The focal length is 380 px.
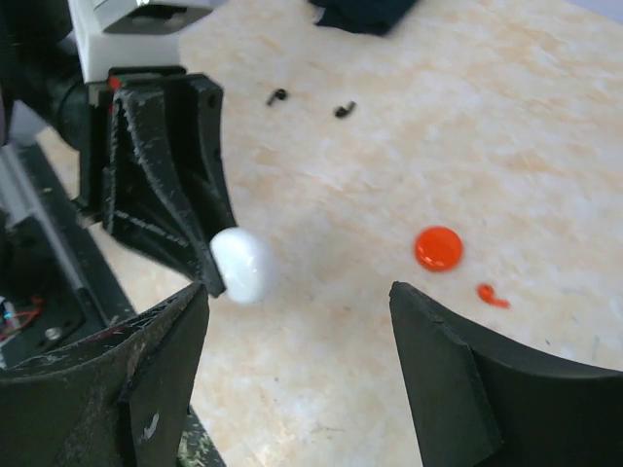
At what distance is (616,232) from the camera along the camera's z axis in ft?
1.256

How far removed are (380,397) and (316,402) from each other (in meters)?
0.061

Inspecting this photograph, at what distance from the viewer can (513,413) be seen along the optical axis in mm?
63

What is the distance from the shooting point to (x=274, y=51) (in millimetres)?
587

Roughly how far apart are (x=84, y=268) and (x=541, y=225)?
54.7 centimetres

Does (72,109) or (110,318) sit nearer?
(72,109)

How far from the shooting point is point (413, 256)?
41.1cm

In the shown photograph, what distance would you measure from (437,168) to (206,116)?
309 mm

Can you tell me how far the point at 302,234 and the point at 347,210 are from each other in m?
0.060

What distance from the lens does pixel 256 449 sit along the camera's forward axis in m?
0.361

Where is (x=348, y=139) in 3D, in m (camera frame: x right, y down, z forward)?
(0.048, -0.125, 0.491)

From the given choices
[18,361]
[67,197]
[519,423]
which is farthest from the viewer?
[67,197]

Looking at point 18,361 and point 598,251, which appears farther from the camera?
point 18,361

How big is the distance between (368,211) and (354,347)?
15.5 cm

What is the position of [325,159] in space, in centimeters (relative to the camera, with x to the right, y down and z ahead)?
(1.8, -9.8, 48.5)

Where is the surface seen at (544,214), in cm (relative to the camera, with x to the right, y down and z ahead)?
(24.9, -2.4, 40.3)

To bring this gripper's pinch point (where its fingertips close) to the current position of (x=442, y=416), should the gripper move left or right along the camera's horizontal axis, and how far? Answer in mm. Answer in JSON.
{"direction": "right", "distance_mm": 37}

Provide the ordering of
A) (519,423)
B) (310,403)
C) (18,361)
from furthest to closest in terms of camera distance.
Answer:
(18,361) → (310,403) → (519,423)

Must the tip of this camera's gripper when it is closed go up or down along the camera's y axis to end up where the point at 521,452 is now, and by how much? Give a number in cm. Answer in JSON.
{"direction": "down", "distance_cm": 1.7}

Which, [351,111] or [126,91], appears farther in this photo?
[351,111]

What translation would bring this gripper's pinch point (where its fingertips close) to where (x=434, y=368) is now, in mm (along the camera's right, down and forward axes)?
(36, 14, -49)

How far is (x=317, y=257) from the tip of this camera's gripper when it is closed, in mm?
282

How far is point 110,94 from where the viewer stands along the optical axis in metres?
0.188

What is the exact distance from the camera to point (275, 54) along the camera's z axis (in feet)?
1.913

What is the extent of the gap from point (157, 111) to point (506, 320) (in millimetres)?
351

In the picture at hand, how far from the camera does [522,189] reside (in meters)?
0.420

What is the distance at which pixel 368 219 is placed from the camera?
0.439 metres
